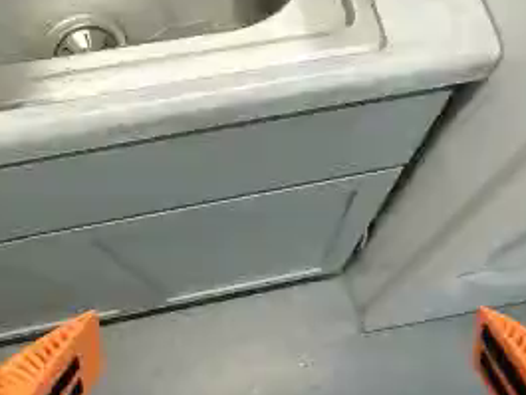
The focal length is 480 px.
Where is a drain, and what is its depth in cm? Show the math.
Location: (82, 34)
Endpoints: (51, 39), (117, 28)
Size in pixels = √((117 - 51)² + (39 - 28)²) = 67 px
Actual size ≈ 9.0 cm
Distance from the camera = focal length · actual size / size in pixels = 480 · 9.0 / 67 = 64.5 cm
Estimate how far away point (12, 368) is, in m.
0.142
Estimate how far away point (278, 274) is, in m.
1.043
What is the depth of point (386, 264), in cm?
87.4
